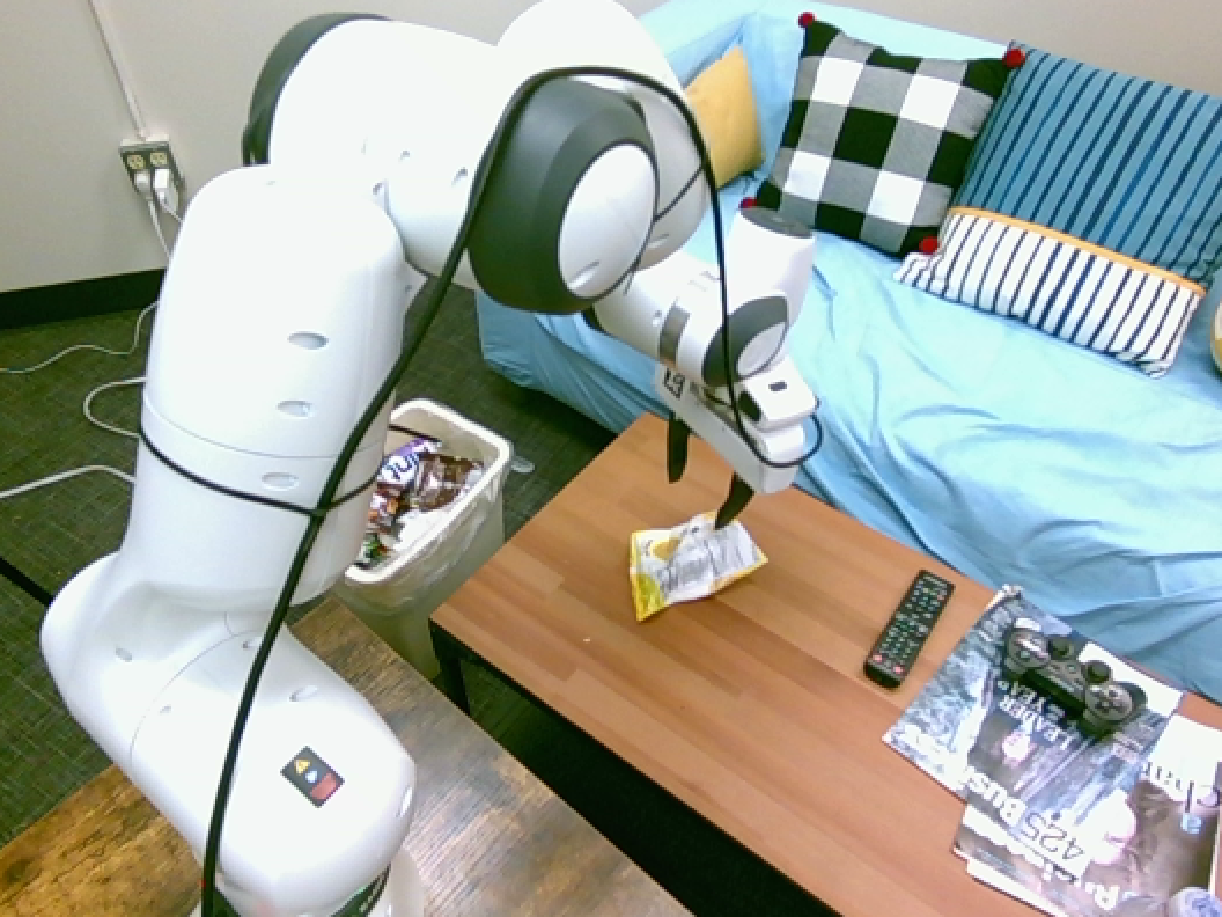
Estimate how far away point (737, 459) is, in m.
0.913
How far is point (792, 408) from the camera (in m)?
0.848
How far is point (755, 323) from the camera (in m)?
0.748
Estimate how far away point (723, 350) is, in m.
0.747
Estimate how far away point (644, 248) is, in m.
0.564
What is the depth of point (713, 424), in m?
0.932
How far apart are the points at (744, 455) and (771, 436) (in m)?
0.054
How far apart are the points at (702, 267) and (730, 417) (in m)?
0.188
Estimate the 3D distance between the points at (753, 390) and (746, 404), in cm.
1.5
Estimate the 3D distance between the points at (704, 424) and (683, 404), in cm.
3.8
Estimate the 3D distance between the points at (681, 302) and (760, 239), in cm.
9.1
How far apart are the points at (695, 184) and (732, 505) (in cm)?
47.3
